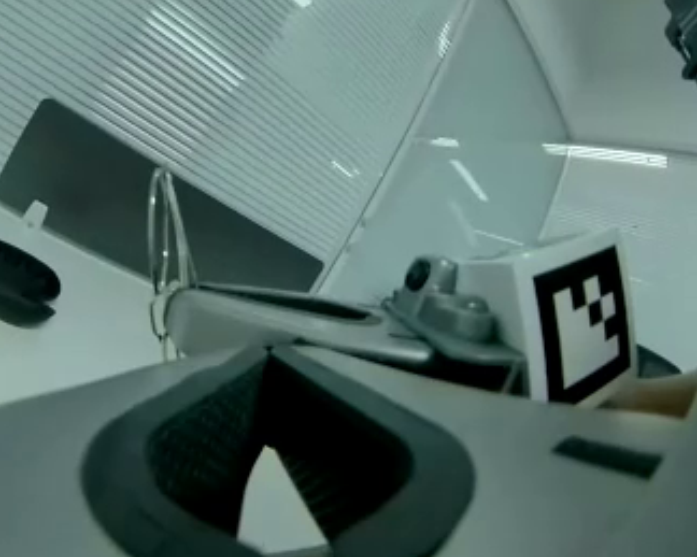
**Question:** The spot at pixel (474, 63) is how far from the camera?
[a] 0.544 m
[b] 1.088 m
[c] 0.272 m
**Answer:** b

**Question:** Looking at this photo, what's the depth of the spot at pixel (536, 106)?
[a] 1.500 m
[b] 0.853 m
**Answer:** a

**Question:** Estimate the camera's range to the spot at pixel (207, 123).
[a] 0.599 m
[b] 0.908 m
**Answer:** a

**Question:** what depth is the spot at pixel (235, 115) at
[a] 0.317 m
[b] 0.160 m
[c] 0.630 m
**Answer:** c

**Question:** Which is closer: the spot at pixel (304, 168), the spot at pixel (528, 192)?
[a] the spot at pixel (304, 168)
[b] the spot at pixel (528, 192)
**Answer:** a

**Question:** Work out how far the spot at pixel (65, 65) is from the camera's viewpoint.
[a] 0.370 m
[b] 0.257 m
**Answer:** a

